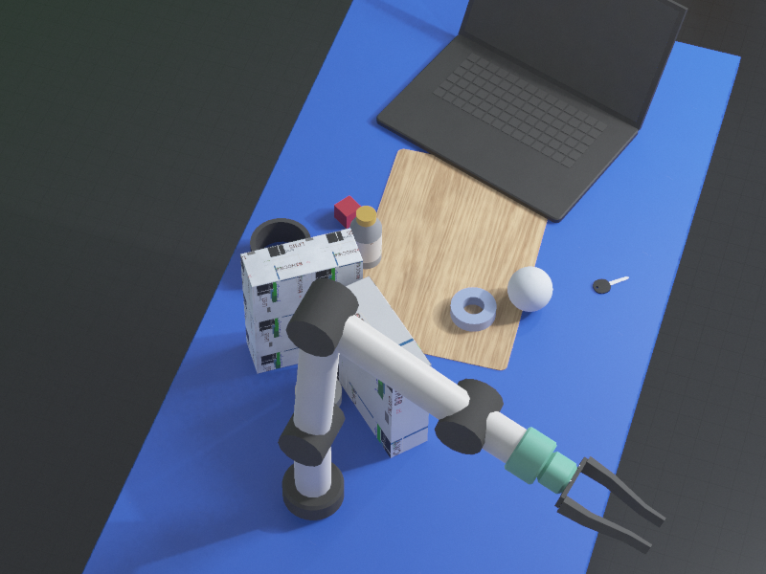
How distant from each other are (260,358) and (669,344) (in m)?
1.419

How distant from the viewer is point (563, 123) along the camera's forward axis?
3.207m

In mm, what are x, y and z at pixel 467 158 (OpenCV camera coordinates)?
(133, -202, 3163)

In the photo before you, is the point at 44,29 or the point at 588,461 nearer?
the point at 588,461

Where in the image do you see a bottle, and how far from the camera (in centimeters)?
(368, 235), 298.2 centimeters

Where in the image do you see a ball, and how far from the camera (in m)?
(529, 289), 2.948 m

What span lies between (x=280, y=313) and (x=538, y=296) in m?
0.393

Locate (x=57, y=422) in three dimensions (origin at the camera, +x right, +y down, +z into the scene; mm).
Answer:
(-638, 266, 3965)

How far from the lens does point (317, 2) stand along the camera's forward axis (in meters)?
4.668

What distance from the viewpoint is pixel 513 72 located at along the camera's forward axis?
327.4cm

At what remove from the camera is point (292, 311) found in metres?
2.830

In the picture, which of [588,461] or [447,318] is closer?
[588,461]

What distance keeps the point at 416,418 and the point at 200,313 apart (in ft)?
4.601

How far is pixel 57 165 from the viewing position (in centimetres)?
436.1

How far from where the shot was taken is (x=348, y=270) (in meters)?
2.794

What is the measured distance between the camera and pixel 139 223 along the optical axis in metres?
4.268

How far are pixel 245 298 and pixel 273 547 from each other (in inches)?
13.98

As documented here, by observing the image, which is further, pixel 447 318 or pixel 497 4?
pixel 497 4

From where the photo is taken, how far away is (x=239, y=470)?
9.277 ft
